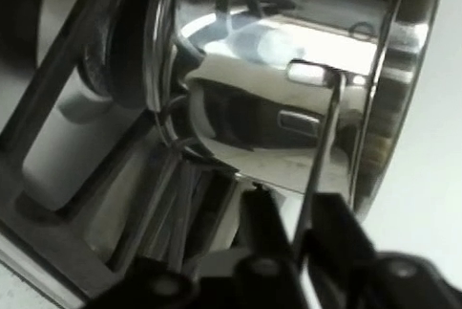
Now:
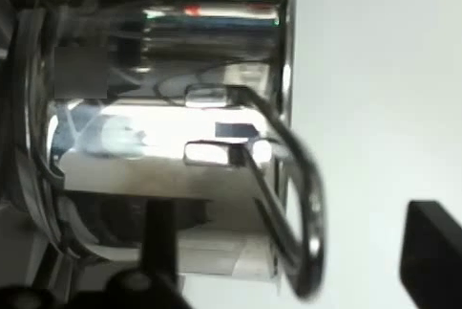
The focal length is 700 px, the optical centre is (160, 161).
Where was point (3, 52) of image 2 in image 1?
out of view
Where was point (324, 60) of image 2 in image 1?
out of view
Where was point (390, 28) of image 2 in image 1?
out of view
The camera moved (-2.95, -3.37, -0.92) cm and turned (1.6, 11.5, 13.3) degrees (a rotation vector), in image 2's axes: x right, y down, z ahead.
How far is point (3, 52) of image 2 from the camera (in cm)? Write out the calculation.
Match in image 1: out of view, so can't triangulate
Estimated depth ≈ 40.8 cm
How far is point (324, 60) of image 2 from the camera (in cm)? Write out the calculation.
Match in image 1: out of view, so can't triangulate
Estimated depth ≈ 69.0 cm
